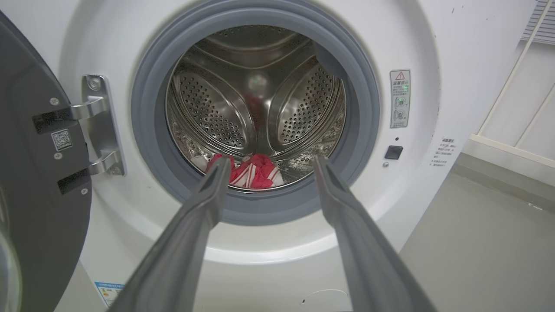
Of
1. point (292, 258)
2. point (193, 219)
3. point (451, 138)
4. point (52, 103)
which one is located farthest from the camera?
point (292, 258)

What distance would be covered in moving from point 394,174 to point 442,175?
0.07 meters

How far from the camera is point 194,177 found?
40.0cm

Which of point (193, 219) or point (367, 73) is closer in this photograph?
point (193, 219)

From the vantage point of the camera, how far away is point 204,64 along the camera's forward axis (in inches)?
24.06

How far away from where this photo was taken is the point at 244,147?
2.455ft

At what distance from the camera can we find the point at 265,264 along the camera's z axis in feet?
1.35

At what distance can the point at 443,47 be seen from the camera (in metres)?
0.24

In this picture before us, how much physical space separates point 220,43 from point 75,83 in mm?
405

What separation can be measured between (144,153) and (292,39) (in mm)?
483

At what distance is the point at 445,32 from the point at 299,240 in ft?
1.28

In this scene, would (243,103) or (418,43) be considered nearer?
(418,43)

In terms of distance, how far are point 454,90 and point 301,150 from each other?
49.9 cm

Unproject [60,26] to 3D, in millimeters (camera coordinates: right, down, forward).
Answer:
(-226, -131, 208)

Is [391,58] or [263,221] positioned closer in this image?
[391,58]

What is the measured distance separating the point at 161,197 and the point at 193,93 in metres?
0.41

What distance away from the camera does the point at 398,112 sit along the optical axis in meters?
0.30

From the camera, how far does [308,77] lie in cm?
66.3

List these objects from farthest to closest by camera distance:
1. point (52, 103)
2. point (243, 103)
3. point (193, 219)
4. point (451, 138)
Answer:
point (243, 103) → point (451, 138) → point (52, 103) → point (193, 219)

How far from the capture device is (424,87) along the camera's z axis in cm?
28.0

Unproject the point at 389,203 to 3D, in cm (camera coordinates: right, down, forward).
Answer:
(19.3, 8.9, 36.2)

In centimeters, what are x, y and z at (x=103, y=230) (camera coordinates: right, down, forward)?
(-28.5, 13.2, 34.4)

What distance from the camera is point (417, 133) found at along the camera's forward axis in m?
0.31
